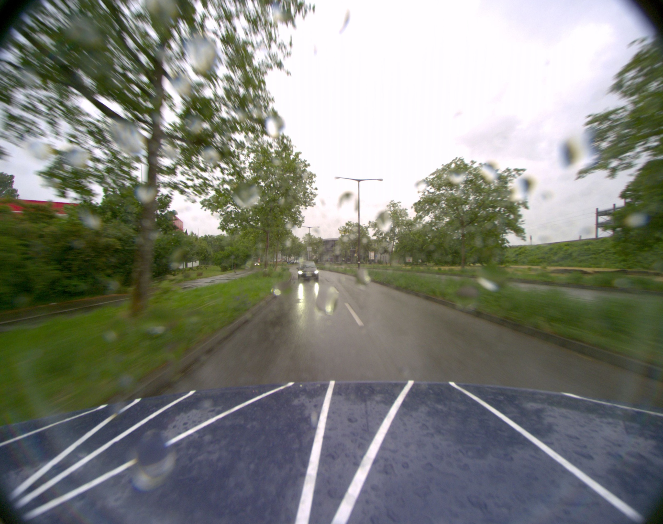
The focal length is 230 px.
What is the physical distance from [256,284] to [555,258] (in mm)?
57644

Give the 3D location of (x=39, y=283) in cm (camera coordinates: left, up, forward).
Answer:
(988, -63, 784)

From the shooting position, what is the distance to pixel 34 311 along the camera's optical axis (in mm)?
8162

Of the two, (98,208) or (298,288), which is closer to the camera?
(298,288)

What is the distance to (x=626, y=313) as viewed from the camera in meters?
3.91

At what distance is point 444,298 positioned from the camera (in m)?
7.84

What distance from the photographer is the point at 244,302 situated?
7.59 meters

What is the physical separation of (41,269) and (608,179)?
24499mm

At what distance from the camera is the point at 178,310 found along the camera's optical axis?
654cm

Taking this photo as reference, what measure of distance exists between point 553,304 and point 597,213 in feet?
331

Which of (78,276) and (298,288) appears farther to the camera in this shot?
(298,288)

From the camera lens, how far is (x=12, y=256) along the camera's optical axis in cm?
765

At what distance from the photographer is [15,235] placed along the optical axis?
854 cm

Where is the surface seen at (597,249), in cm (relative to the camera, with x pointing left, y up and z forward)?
(-4582, 260, 4030)

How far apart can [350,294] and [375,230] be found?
89.8 feet

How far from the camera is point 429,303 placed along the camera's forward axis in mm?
8442

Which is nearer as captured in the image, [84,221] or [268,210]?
[84,221]

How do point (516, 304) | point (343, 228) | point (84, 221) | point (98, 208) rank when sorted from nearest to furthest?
point (516, 304) < point (84, 221) < point (98, 208) < point (343, 228)

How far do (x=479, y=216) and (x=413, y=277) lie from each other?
457 inches

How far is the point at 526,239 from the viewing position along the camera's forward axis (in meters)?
19.1

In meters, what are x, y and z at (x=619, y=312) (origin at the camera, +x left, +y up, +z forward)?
(-4.72, -0.79, 3.83)

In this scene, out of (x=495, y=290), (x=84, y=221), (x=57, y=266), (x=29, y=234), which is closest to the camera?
(x=495, y=290)

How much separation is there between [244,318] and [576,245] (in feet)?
215
